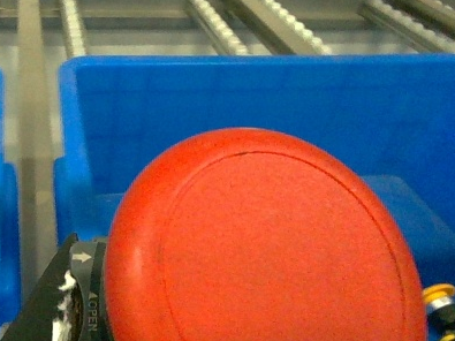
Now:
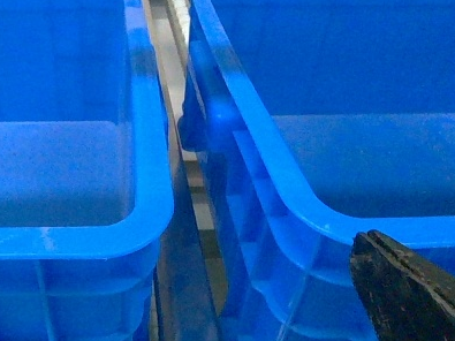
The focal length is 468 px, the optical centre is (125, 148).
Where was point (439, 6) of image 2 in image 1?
[314, 87]
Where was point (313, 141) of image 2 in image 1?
hidden
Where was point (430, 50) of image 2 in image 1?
[308, 125]
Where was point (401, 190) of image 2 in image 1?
hidden
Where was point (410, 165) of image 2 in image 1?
hidden
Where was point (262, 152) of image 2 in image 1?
out of view
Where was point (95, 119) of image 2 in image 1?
out of view
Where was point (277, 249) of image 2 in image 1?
out of view
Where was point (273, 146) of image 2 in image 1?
out of view
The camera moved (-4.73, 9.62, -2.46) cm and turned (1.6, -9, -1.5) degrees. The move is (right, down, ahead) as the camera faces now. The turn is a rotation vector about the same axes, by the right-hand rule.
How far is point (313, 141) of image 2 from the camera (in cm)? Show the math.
Same point in image 1: hidden, so can't triangulate
Depth by eye ≈ 48.6 cm
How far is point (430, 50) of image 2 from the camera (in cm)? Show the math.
Same point in image 1: (308, 125)
Lens distortion: small
Without the rotation = (308, 125) rotated by (-1.6, 9, 1.5) degrees = (399, 143)
Parallax in y = 143 − 50 = 93 px
Pixels from centre = 143 − 148 = -5 px
Depth = (focal length × move down − pixels from centre × move ahead) / parallax = (468 × 9.62 − (-5) × (-2.46)) / 93 = (4502.16 − 12.3) / 93 = 4489.86 / 93 = 48.3 cm
